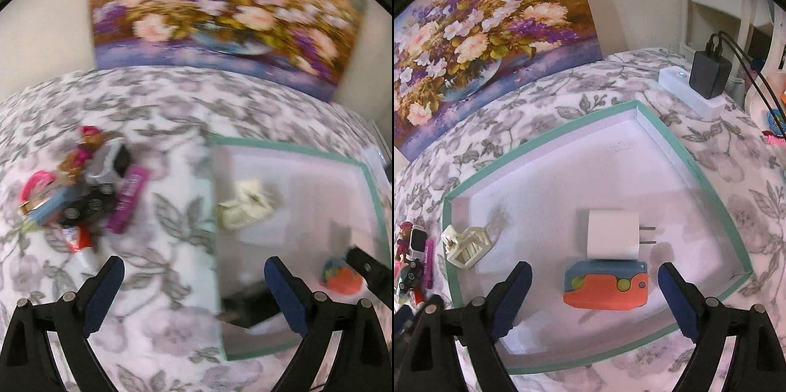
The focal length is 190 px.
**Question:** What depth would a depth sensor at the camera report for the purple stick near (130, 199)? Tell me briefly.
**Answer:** Approximately 18.9 centimeters.

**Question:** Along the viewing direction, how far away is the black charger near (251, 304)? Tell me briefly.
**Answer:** It's roughly 11.8 centimeters from the lens.

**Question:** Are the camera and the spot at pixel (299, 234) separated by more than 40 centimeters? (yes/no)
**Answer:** no

